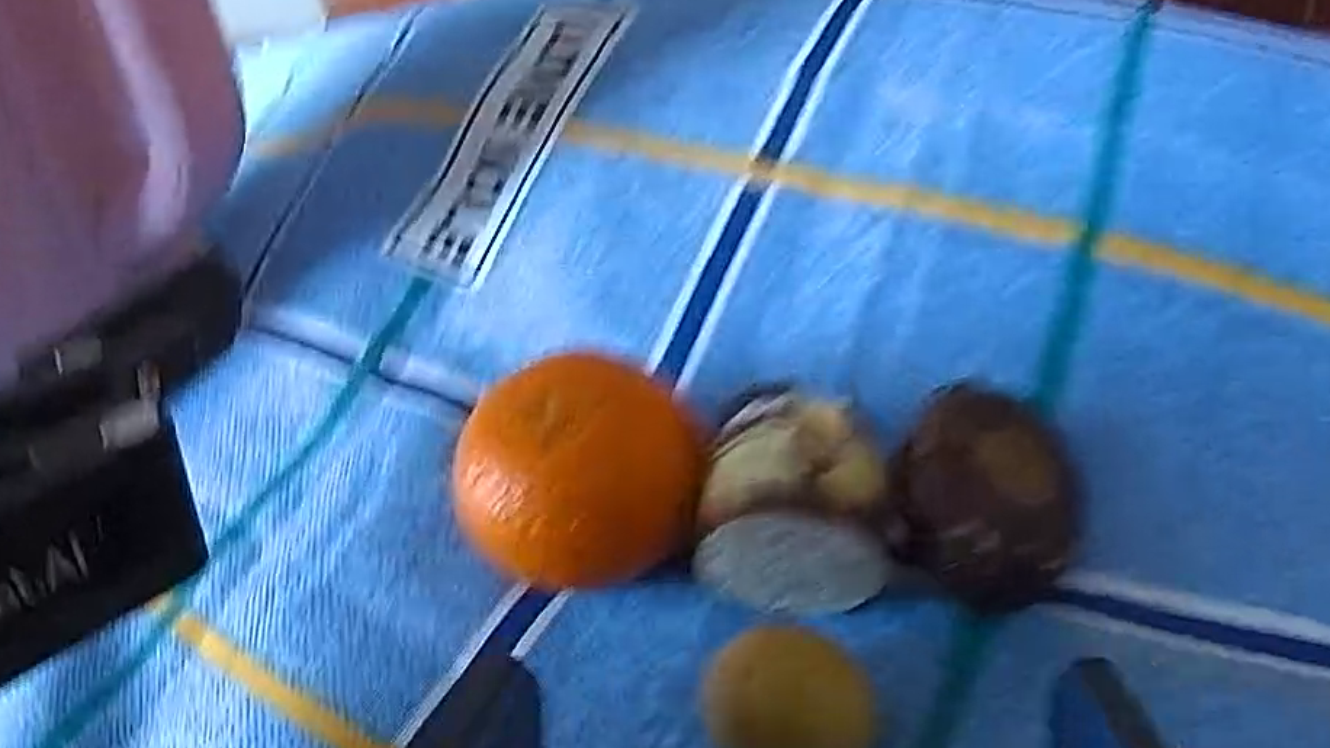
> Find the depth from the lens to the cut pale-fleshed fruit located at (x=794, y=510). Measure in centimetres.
14 cm
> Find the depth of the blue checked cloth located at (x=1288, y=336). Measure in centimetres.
17 cm
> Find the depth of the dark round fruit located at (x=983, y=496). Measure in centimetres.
15 cm
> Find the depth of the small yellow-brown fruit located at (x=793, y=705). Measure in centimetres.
13 cm
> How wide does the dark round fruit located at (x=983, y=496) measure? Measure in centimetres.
4 cm
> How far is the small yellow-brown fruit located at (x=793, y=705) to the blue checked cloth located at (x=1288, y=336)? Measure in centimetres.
13 cm
